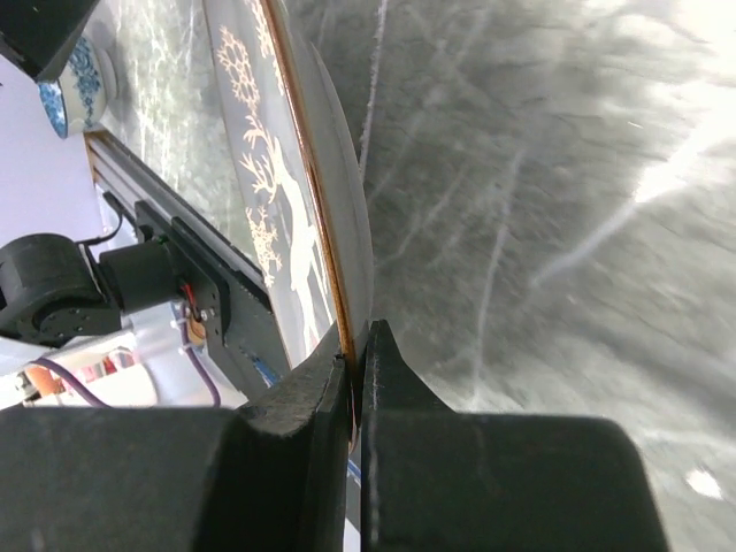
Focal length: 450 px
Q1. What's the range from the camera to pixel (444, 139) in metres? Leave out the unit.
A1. 0.178

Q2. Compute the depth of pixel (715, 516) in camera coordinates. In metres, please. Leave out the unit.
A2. 0.141

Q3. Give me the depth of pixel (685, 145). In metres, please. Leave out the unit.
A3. 0.120

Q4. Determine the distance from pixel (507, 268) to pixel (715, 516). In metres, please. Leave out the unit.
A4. 0.102

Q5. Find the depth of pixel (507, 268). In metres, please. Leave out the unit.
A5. 0.173

